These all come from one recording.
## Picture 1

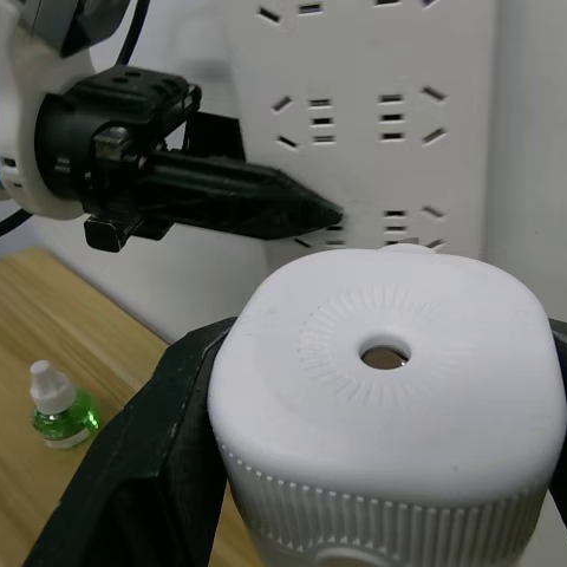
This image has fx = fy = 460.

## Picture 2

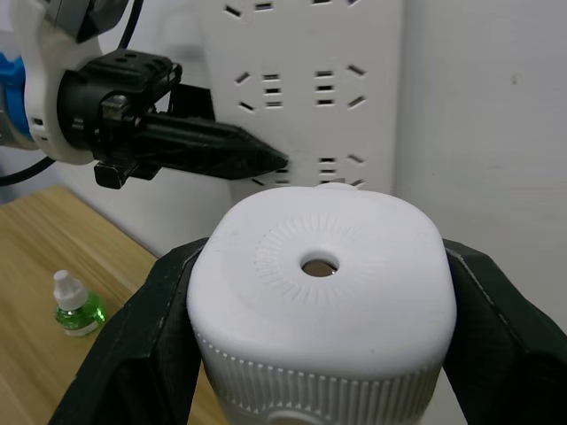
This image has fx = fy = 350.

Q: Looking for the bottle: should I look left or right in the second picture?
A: left
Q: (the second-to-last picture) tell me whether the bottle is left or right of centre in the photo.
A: left
